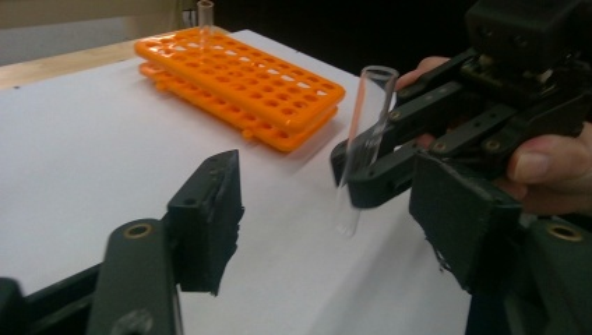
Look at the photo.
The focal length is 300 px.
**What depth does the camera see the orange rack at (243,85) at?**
Around 33.6 centimetres

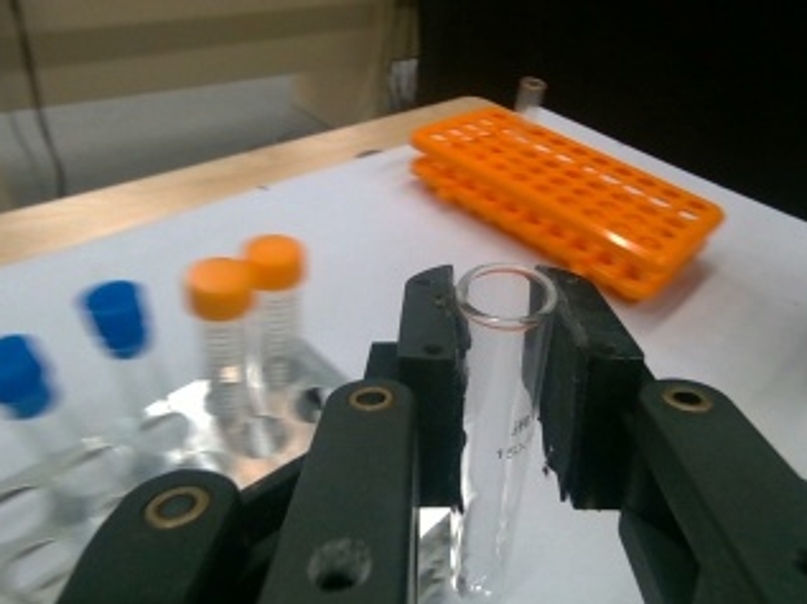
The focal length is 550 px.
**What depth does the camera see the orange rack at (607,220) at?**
Around 40.0 centimetres

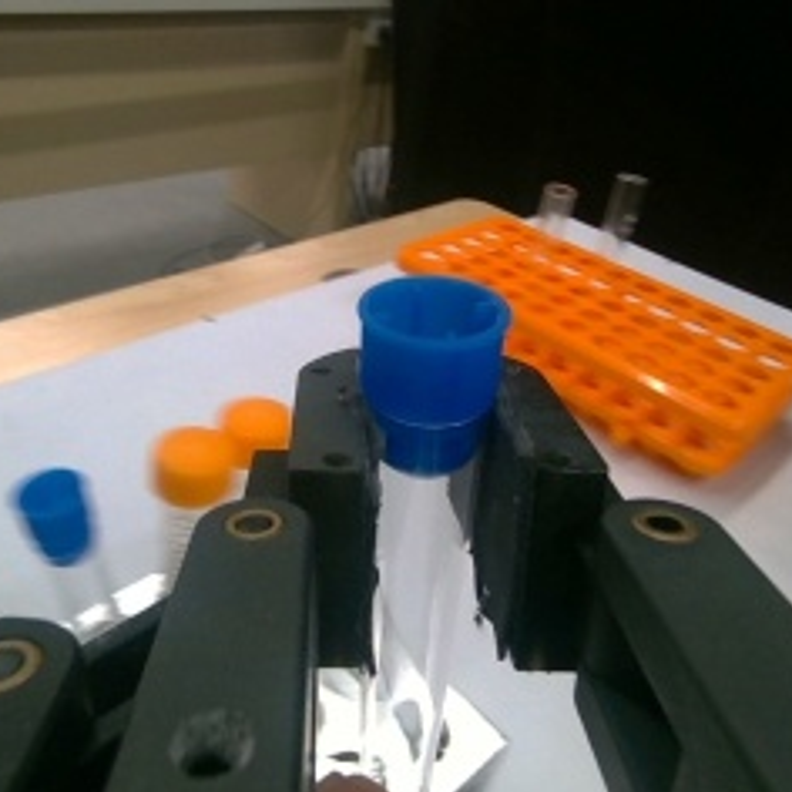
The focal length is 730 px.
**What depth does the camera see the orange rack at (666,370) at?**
Around 39.3 centimetres

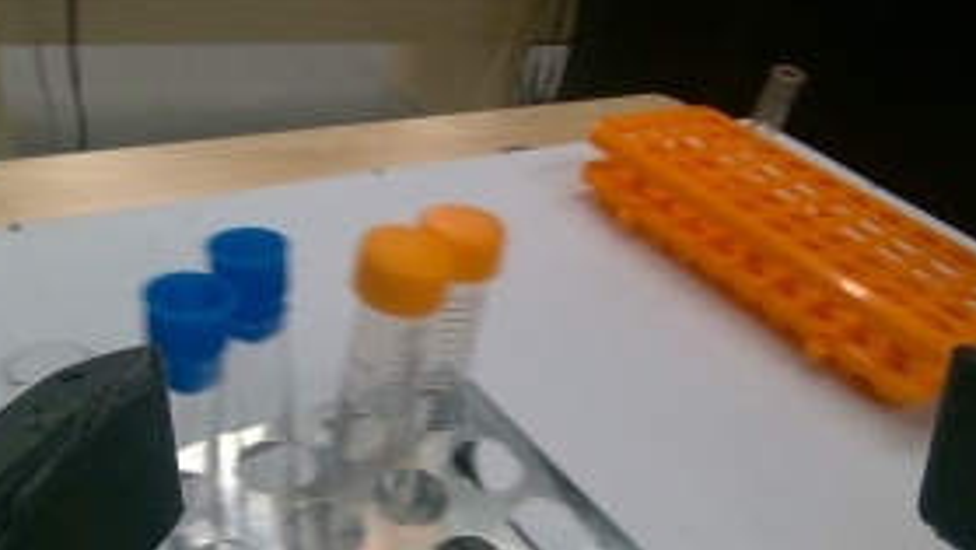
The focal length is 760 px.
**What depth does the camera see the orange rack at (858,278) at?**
Around 37.4 centimetres

